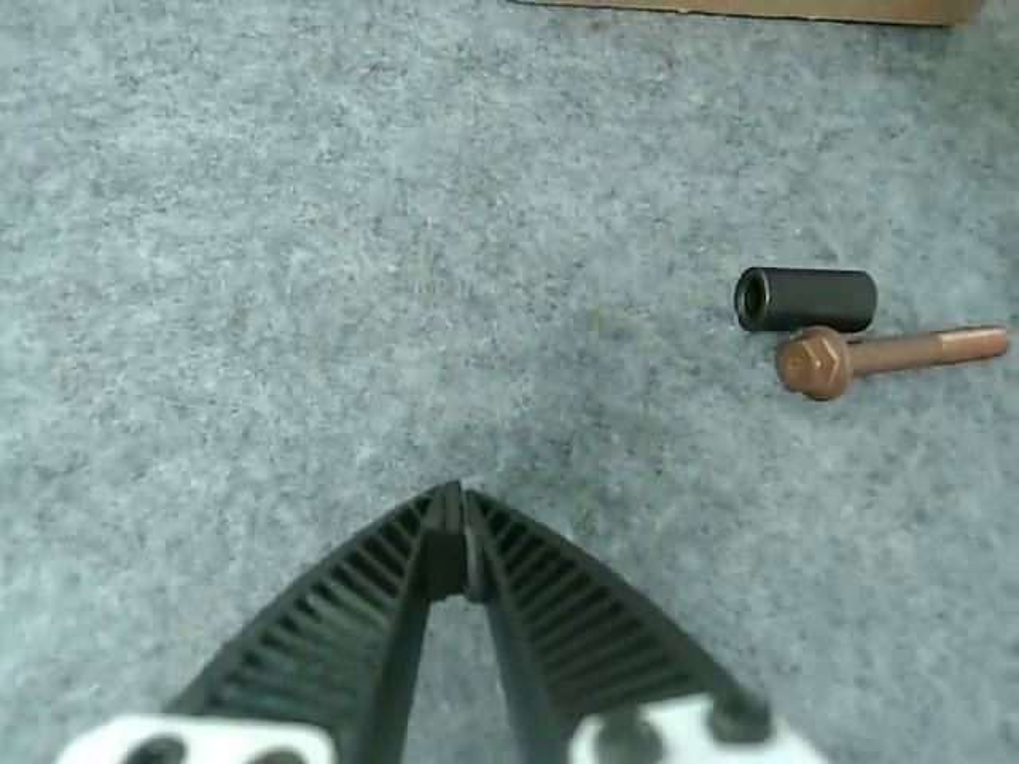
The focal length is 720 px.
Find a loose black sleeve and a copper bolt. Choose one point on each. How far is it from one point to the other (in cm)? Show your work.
Loose black sleeve: pixel (804, 301), depth ≈ 19.6 cm
Copper bolt: pixel (887, 352), depth ≈ 19.9 cm
Offset across the image ≈ 2.8 cm
Depth offset = 19.9 - 19.6 = 0.3 cm
Total distance = sqrt(offset across the image^2 + depth offset^2) = sqrt(2.8^2 + 0.3^2) = 2.8 cm
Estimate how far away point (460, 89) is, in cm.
22.9
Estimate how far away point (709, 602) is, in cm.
17.5
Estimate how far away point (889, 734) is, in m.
0.169
